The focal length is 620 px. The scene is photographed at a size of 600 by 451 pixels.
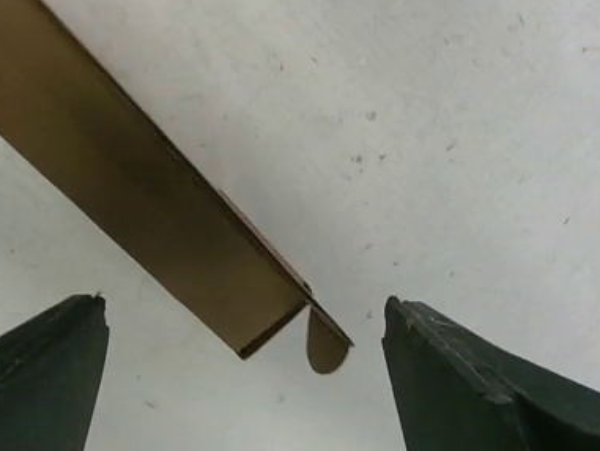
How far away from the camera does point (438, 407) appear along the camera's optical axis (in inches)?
4.71

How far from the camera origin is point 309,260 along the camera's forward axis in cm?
26.0

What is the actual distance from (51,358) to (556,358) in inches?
3.23

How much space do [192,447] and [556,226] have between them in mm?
191

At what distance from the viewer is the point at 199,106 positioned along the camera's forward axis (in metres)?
0.223

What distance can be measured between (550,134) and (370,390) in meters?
0.139

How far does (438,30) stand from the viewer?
237 millimetres

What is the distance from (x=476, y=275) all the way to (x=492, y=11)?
0.114 metres

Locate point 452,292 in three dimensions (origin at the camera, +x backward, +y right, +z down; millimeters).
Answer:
(-287, 68, 30)

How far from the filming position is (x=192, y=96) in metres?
0.221

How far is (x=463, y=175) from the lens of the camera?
0.265 meters

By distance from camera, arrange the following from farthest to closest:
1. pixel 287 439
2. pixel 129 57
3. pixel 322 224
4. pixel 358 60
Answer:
pixel 287 439
pixel 322 224
pixel 358 60
pixel 129 57

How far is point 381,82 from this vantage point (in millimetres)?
238

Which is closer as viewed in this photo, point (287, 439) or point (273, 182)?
point (273, 182)

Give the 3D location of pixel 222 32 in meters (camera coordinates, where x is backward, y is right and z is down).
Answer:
(-0.215, -0.027, -0.068)

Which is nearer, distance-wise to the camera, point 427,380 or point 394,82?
point 427,380

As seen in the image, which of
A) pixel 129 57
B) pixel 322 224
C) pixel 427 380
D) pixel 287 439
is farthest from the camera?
pixel 287 439

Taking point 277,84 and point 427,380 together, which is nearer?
point 427,380

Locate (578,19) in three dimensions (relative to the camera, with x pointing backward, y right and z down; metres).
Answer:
(-0.251, 0.112, -0.083)

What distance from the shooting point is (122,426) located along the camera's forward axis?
0.267 meters

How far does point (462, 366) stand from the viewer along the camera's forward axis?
10.7cm

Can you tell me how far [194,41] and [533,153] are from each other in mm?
151

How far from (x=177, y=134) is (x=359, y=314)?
0.114 meters
